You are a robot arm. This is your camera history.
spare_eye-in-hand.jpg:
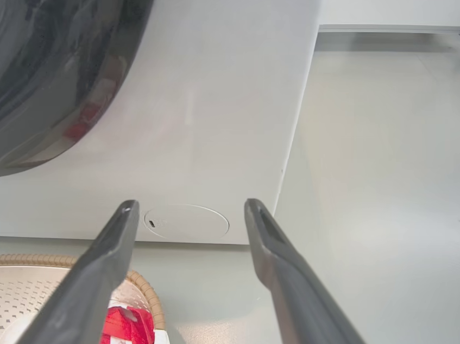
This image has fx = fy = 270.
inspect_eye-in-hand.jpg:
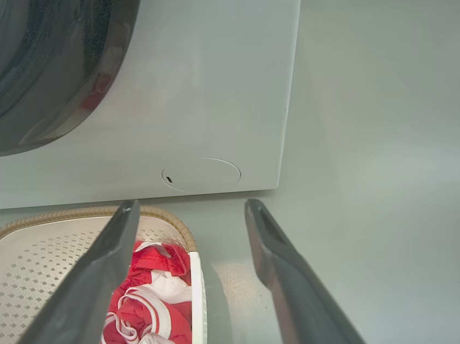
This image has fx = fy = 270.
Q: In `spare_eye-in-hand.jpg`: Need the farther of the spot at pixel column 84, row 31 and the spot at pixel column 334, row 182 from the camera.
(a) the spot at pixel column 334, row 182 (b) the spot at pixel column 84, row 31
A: a
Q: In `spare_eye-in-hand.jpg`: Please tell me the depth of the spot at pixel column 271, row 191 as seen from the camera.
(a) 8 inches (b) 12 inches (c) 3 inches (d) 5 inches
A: b
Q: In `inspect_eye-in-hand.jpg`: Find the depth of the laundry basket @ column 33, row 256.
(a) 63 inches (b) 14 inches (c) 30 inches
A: b
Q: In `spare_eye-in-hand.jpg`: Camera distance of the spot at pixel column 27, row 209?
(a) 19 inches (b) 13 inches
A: b
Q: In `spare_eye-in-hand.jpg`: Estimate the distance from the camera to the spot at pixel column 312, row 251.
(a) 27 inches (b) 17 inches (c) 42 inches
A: b
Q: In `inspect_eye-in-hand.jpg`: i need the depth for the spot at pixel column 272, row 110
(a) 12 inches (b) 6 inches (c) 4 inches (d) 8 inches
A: a
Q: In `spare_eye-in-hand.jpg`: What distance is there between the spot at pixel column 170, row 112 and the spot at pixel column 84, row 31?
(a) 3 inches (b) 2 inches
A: a
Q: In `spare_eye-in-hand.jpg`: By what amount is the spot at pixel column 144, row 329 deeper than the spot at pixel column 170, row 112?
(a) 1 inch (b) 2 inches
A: b
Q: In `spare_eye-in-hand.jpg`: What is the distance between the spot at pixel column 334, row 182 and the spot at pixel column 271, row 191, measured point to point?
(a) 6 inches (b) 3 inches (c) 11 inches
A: c
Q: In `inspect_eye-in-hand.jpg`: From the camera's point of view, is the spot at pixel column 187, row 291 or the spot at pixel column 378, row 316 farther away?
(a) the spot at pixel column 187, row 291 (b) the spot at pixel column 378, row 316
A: b
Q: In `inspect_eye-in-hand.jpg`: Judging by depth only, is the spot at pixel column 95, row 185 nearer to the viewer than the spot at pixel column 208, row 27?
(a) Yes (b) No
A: b
